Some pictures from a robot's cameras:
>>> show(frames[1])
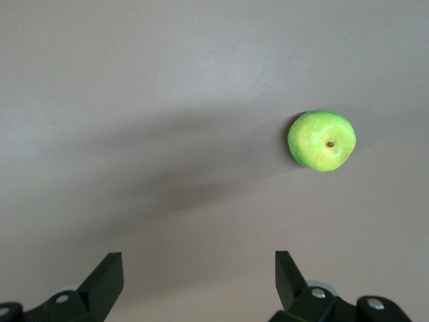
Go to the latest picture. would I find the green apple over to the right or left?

right

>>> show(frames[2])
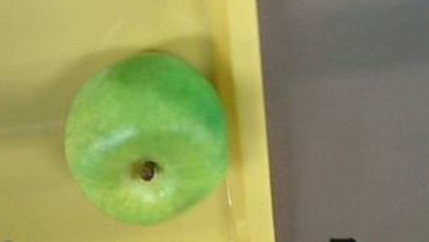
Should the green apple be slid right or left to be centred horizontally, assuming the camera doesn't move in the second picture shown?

right

